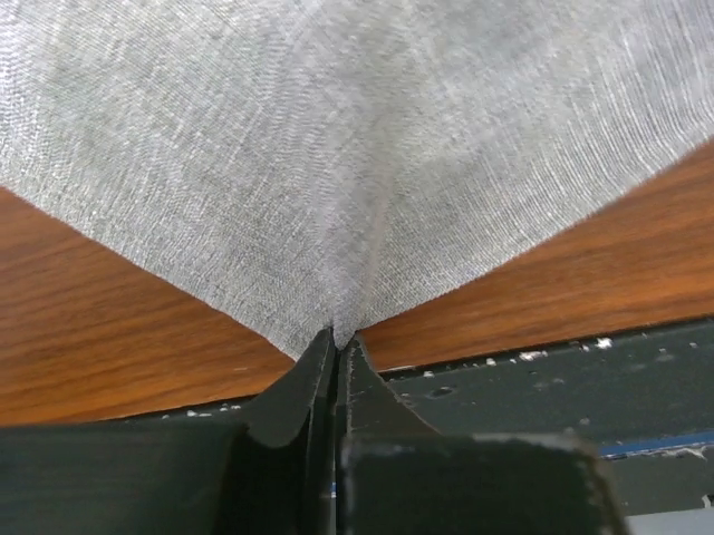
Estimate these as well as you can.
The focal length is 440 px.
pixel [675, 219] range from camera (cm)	12.3
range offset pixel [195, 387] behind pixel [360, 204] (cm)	4.4
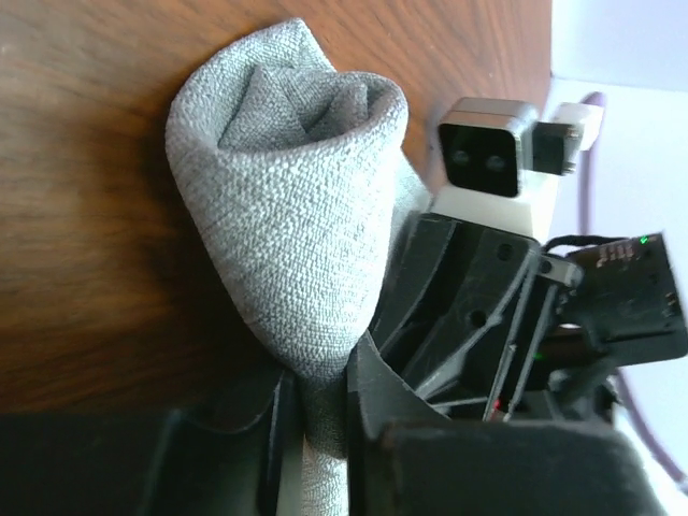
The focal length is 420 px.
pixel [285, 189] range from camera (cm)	8.1
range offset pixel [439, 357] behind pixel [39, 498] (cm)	13.9
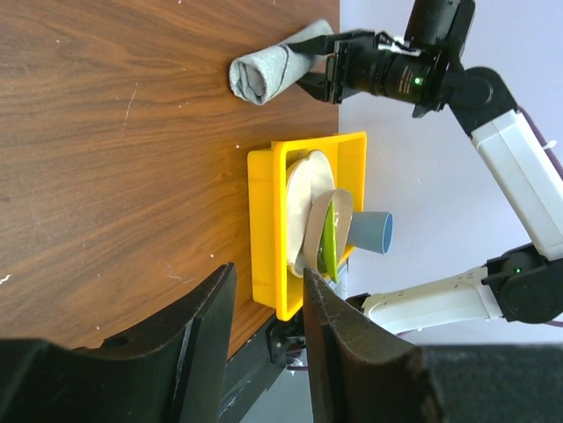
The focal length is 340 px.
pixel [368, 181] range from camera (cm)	79.9
